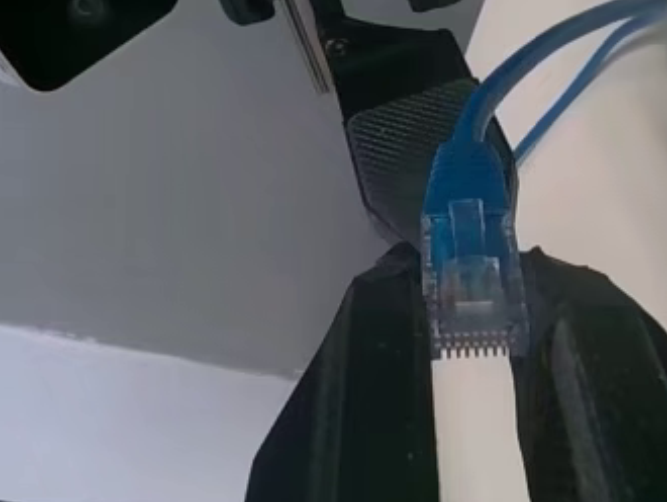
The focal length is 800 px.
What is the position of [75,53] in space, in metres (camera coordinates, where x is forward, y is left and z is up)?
(0.165, 0.052, 0.040)

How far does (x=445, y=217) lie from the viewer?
9.4cm

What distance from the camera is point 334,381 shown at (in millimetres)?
72

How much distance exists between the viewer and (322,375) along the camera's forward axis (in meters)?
0.075

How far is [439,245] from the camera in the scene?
91mm

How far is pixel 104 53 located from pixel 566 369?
0.128m

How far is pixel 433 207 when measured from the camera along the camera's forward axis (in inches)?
3.78

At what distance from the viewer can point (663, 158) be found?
0.243 metres

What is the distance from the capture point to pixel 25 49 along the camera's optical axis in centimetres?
15.9

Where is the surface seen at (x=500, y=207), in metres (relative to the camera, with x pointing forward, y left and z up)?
(0.095, -0.020, 0.005)

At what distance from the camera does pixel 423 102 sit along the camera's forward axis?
0.158m

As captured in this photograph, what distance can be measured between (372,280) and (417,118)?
77mm

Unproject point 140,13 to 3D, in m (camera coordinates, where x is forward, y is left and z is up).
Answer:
(0.168, 0.040, 0.050)

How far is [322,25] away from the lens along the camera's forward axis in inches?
6.59
